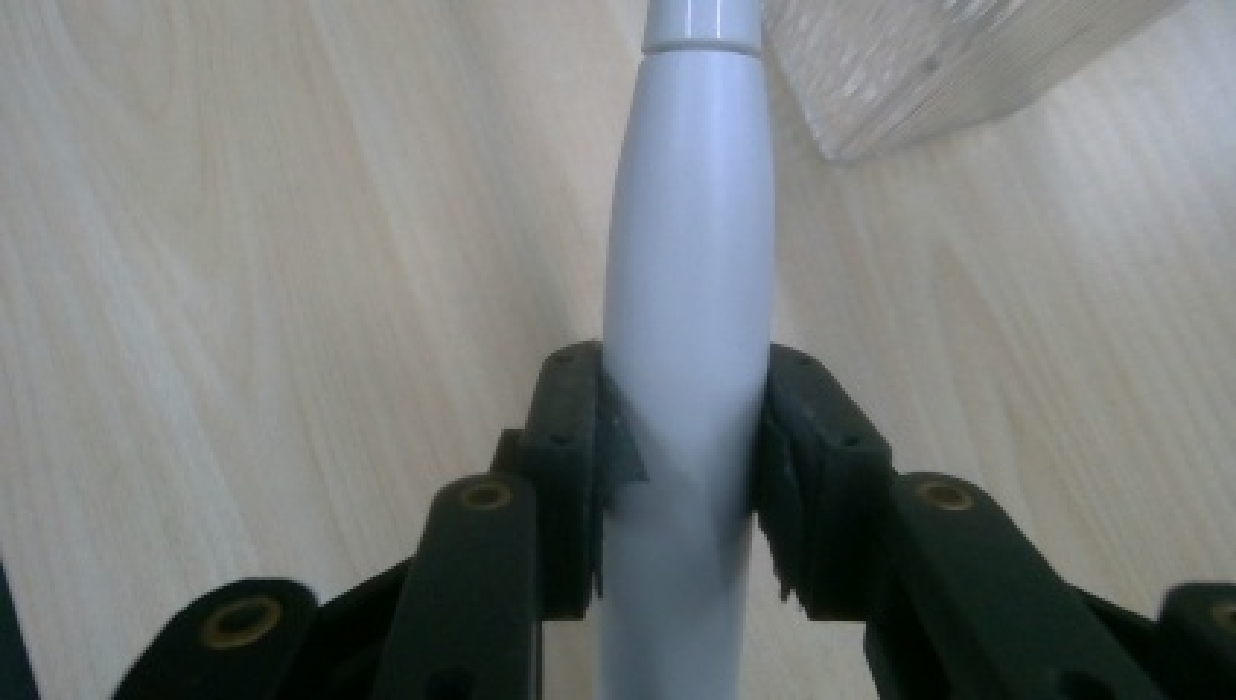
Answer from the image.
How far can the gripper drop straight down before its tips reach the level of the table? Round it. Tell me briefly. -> To bring its tips level with the table, the hand must descend 2 inches.
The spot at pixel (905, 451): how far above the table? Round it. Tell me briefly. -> Measured up from the table, the spot at pixel (905, 451) is at 0 inches.
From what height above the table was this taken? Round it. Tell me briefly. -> The lens's height over the table is 7 inches.
